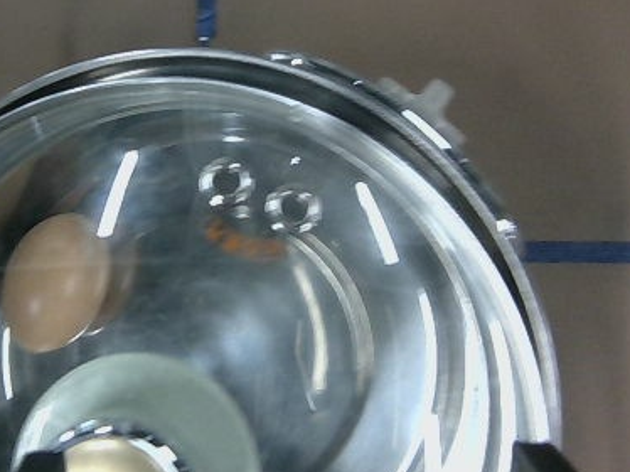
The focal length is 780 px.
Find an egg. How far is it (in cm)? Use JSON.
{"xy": [56, 282], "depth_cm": 31.7}
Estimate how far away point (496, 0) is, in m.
0.363
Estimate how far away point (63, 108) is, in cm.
26.1
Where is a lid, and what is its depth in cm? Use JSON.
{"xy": [209, 273], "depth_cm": 33.8}
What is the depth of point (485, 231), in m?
0.242
